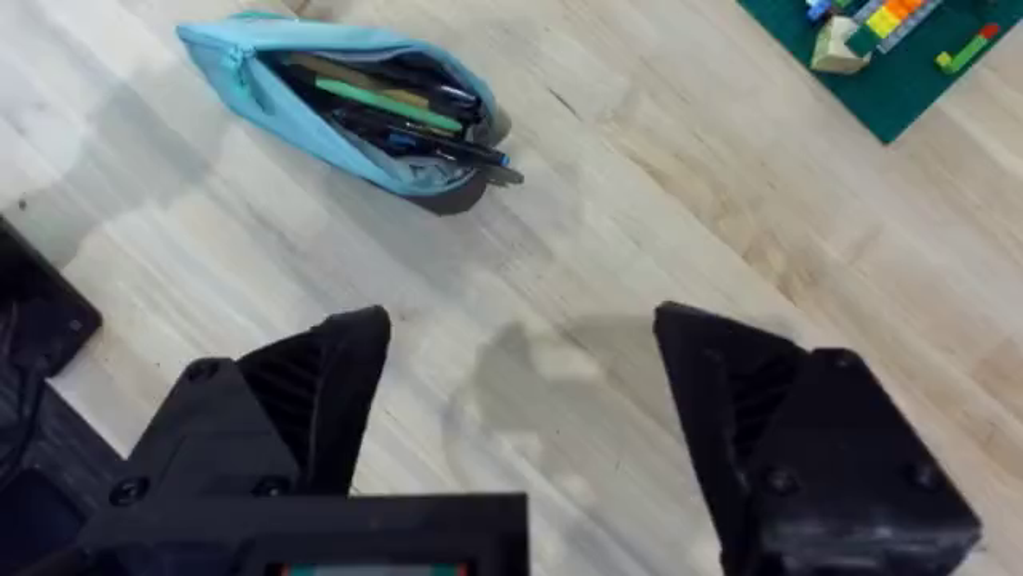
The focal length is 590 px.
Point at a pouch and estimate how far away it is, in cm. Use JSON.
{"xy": [344, 109], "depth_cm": 43.5}
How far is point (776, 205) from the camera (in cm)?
44.5
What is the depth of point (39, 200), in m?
0.483
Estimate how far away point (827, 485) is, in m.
0.109
